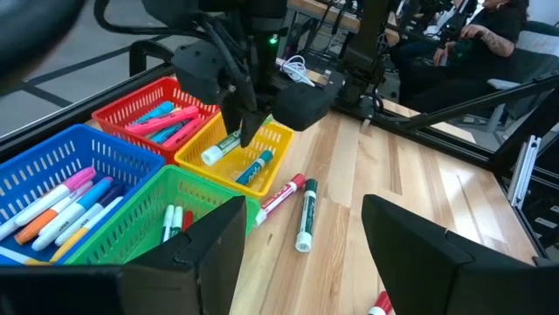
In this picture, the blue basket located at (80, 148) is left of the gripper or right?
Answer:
Left
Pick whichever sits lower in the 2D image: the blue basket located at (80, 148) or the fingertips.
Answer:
The fingertips
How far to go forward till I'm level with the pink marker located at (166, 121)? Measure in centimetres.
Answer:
30.7 cm
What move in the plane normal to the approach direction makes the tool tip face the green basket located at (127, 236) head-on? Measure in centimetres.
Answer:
15.9 cm to the left and 10.5 cm down
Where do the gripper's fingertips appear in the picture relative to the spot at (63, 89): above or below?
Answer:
Below
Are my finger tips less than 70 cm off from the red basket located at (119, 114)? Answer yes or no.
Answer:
Yes
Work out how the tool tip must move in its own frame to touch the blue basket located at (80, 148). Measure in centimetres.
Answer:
24.4 cm to the left, 4.2 cm down and 21.3 cm forward
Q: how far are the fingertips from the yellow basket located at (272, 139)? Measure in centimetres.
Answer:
33.6 cm
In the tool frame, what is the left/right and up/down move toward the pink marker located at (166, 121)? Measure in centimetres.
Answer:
17.8 cm to the left and 3.1 cm down
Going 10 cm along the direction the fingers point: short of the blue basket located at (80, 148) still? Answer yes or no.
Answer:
Yes
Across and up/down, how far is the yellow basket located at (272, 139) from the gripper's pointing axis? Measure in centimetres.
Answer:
2.4 cm to the left and 6.5 cm down
